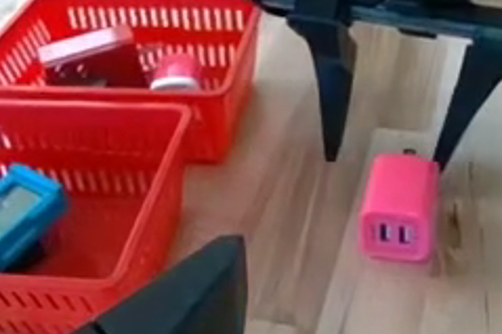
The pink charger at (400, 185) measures 32 mm across.
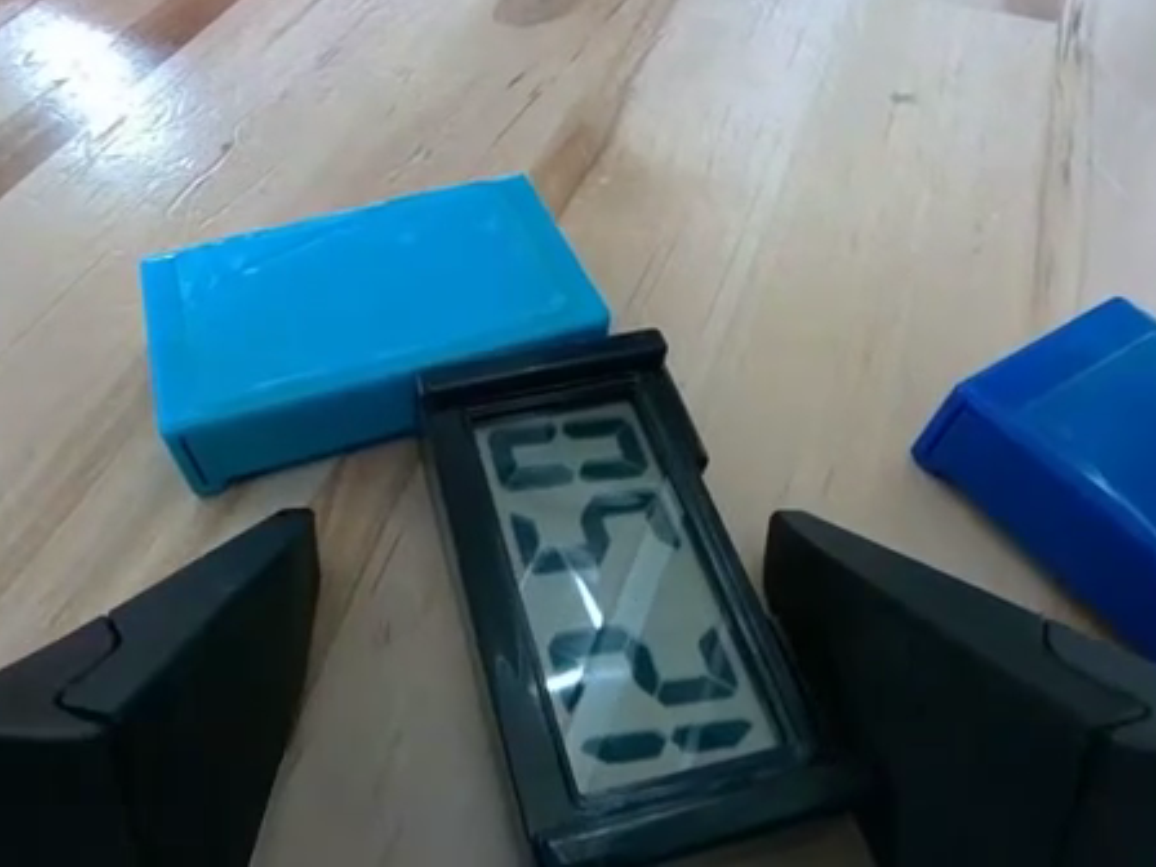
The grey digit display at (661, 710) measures 21 mm across.
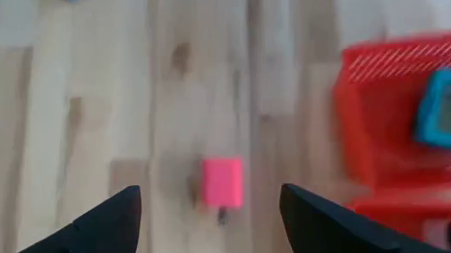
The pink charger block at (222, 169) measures 32 mm across.
